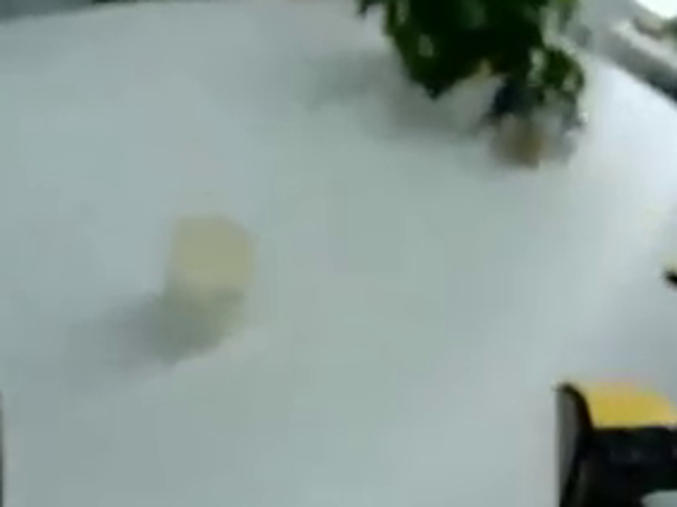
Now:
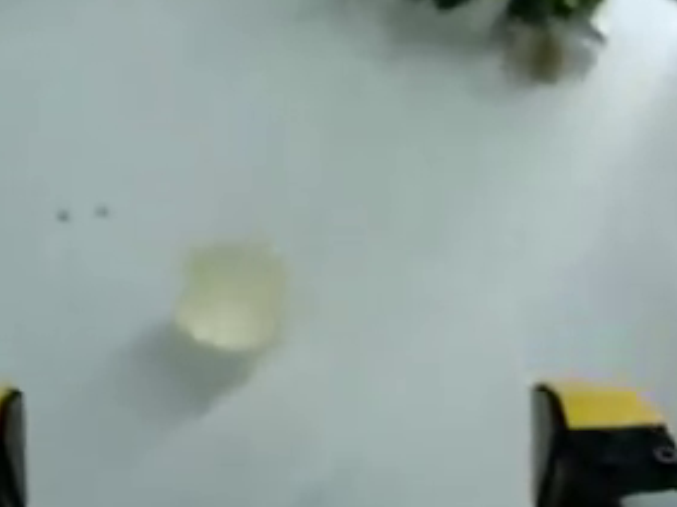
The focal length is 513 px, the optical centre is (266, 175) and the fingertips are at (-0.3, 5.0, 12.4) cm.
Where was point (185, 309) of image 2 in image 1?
[168, 288]
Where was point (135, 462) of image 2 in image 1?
[110, 408]
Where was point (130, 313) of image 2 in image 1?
[122, 300]
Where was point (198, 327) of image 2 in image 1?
[178, 303]
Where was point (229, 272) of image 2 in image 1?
[208, 249]
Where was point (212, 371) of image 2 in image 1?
[188, 346]
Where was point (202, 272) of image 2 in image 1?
[186, 247]
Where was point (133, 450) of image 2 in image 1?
[110, 398]
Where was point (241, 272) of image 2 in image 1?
[218, 250]
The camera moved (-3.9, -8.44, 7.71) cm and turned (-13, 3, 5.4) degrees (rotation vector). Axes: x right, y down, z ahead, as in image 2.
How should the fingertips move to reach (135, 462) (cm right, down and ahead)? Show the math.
Same point in image 1: (110, 408)
Lens distortion: too large to triangulate
Estimated depth ≈ 27.6 cm
Right of the camera ≈ -8.2 cm
Down from the camera ≈ 17.9 cm
Offset = (right, down, depth) - fingertips = (-8.2, 17.9, 27.6) - (-0.3, 5.0, 12.4) = (-7.9, 12.9, 15.2) cm
Is that point where the fingertips would close? no
